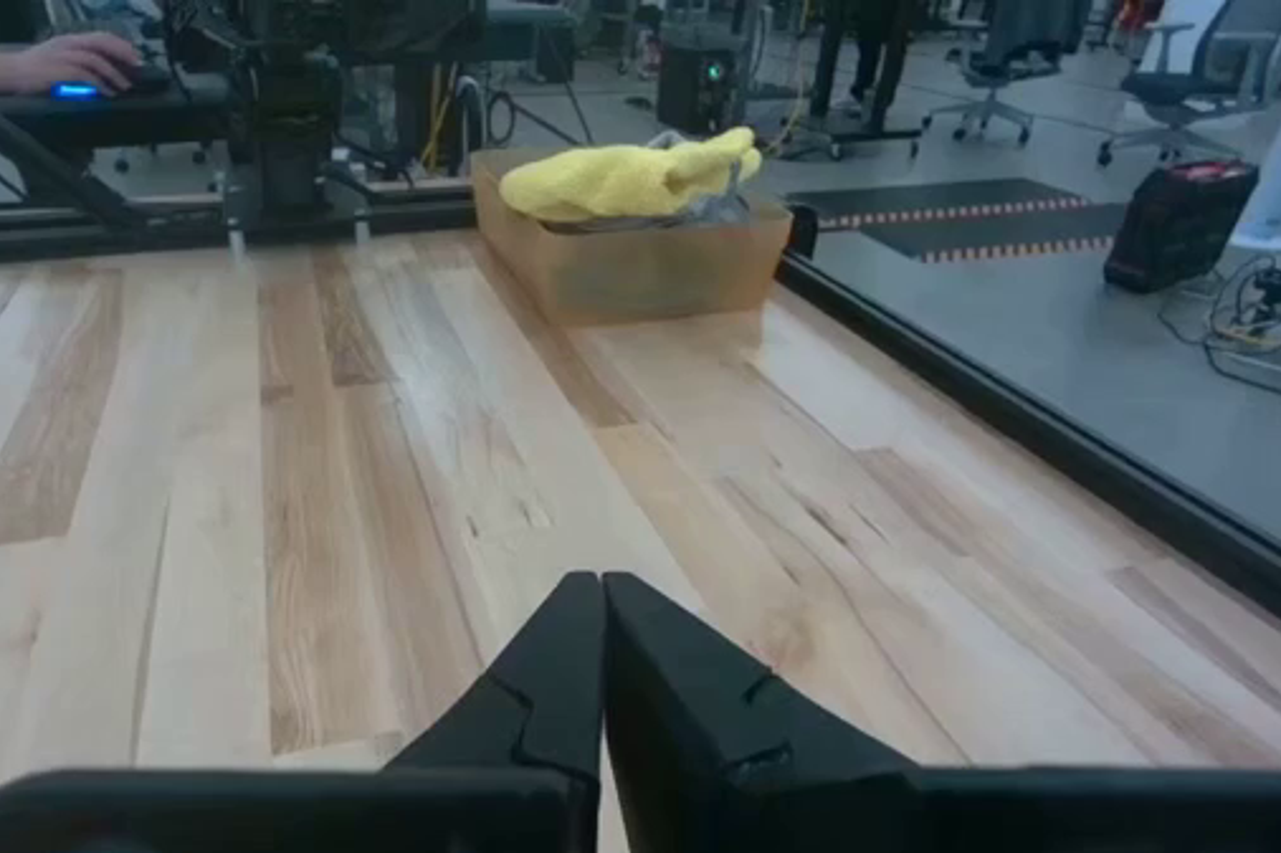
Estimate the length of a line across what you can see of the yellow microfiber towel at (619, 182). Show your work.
Physical size ≈ 17.6 cm
Edges: (503, 198), (759, 164)
Apparent size = √((759 - 503)² + (198 - 164)²) = 258 px
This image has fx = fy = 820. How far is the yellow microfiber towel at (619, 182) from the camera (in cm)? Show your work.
Distance = focal length × physical size / apparent size = 820 × 17.6 / 258 = 55.9 cm
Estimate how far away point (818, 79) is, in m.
4.560
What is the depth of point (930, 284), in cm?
301.1
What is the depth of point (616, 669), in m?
0.086
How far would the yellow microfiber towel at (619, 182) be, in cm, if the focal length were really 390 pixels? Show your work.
Distance = focal length × physical size / apparent size = 390 × 17.6 / 258 = 26.6 cm
